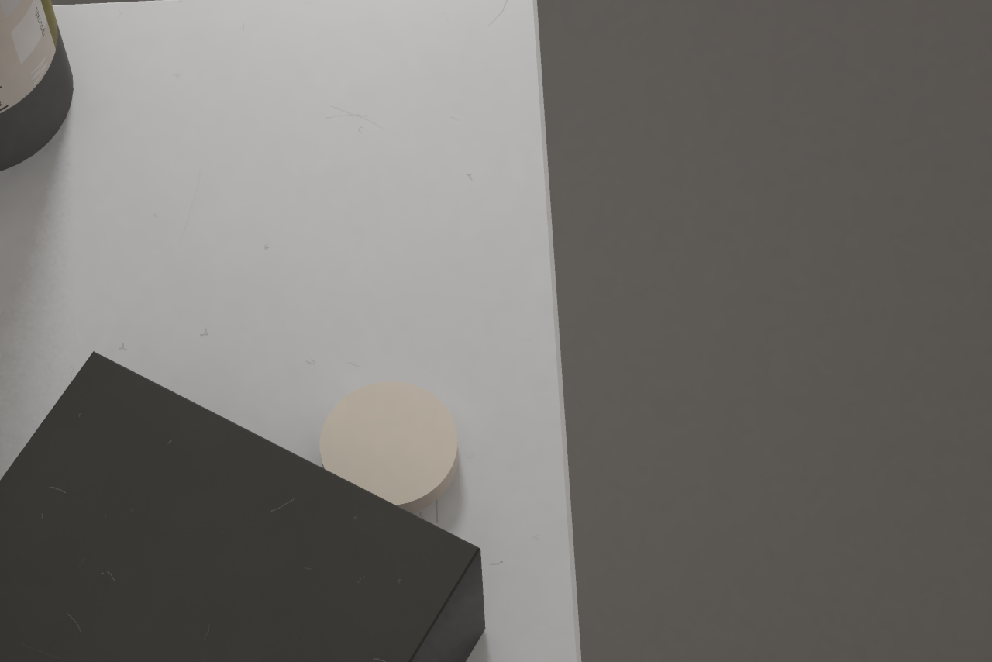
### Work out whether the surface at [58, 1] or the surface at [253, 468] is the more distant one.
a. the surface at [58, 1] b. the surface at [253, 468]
a

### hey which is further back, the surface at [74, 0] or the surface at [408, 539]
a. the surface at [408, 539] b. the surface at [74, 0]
b

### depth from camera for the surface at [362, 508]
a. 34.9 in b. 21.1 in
a

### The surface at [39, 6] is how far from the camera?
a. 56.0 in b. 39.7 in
b

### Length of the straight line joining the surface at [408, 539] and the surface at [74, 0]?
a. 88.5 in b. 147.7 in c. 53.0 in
c

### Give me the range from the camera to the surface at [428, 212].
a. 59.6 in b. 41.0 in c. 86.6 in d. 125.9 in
b

